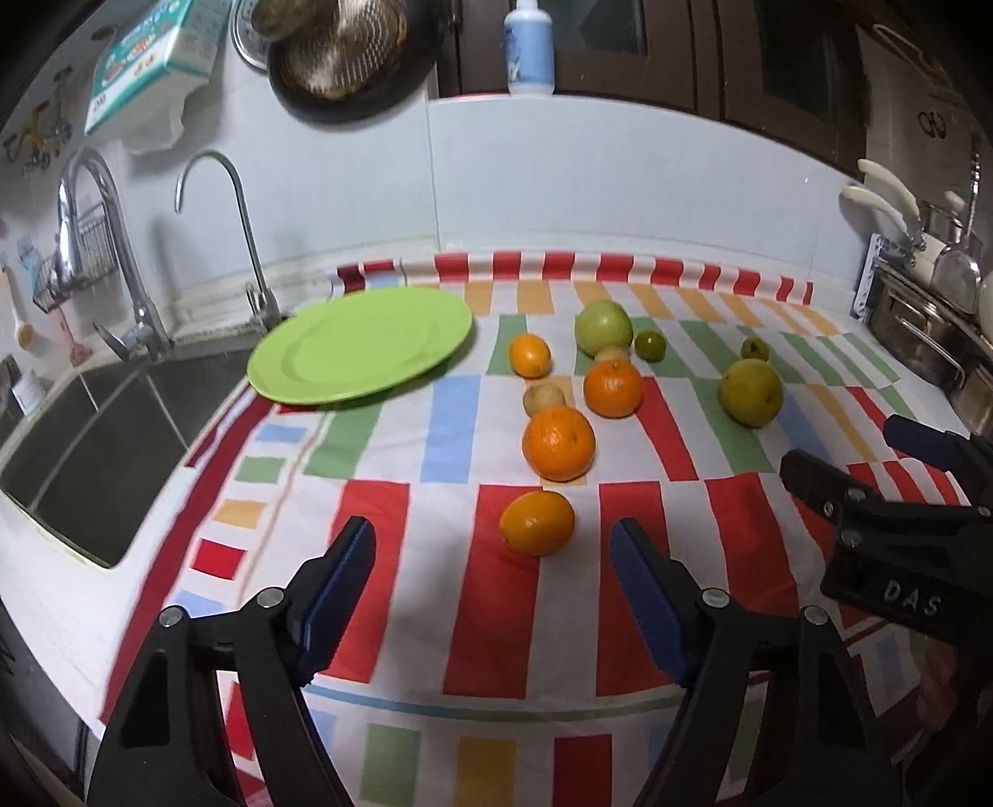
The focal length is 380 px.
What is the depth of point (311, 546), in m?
0.184
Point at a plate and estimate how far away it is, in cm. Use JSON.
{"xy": [353, 346], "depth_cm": 34.6}
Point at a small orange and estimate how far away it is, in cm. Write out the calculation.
Position in the image: (612, 385)
Edge pixels: (612, 360), (612, 417)
Size in pixels = 417 − 360 = 57 px
Actual size ≈ 3.9 cm
Distance = focal length × actual size ÷ size in pixels = 380 × 3.9 ÷ 57 = 26.0 cm
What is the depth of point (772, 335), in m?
0.355
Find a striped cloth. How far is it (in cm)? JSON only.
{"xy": [494, 676], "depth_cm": 13.3}
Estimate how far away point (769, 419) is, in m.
0.225
